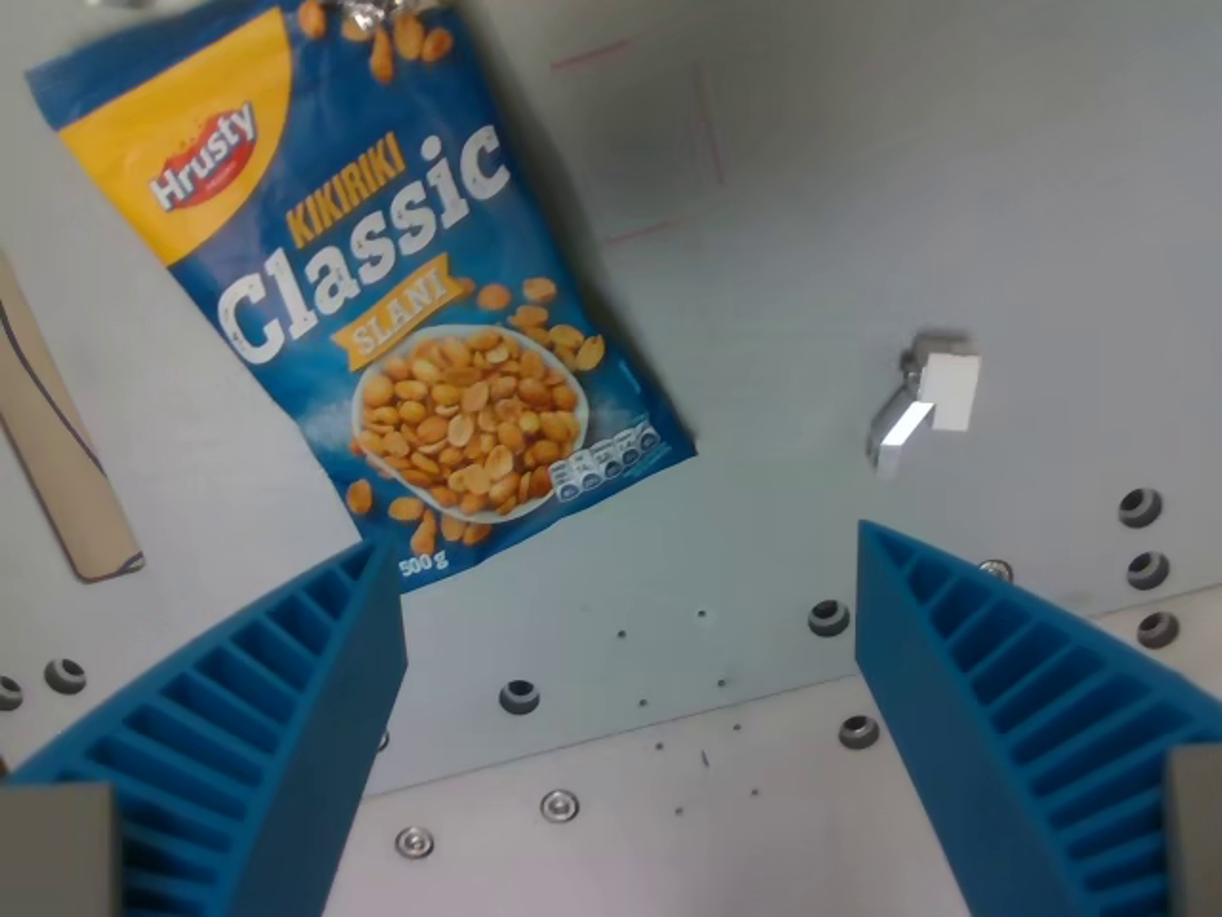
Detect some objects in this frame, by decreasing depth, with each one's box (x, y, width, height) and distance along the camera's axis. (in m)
1. brown wooden stick: [0, 250, 145, 333], 0.472 m
2. white metal latch: [867, 334, 114, 146], 0.444 m
3. blue peanut bag: [29, 0, 664, 590], 0.398 m

